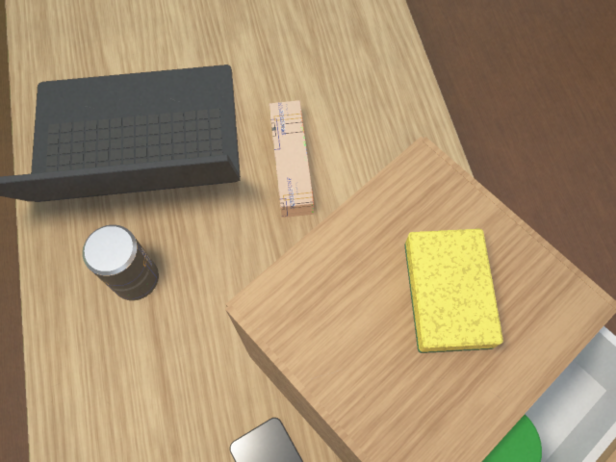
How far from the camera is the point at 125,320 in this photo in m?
0.799

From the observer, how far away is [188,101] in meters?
0.919

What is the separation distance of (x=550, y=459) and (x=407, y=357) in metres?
0.212

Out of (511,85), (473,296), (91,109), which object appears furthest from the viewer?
(511,85)

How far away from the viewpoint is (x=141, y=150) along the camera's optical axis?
88.4 cm

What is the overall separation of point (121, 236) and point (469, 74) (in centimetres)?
127.9

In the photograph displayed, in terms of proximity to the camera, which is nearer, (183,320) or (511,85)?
(183,320)

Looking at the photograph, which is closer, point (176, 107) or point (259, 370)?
point (259, 370)

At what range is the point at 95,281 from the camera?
0.820m

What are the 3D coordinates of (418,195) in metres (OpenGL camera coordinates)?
(0.111, 0.035, -0.591)

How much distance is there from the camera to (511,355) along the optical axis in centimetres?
53.1

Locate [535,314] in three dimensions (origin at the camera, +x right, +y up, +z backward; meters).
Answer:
(0.212, -0.078, -0.545)

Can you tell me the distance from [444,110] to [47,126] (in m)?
0.618

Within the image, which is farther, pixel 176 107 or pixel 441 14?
pixel 441 14

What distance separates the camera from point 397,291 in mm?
553

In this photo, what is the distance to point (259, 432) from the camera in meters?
0.737

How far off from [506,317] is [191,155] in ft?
1.740

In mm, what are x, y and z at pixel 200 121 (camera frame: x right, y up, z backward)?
(-166, 169, -903)

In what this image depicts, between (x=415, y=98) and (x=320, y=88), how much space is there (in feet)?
0.498

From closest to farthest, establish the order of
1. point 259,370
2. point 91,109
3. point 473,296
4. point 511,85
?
point 473,296, point 259,370, point 91,109, point 511,85

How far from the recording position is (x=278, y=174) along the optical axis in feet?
2.757

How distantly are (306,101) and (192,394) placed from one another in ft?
1.562

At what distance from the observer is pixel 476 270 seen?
531 millimetres
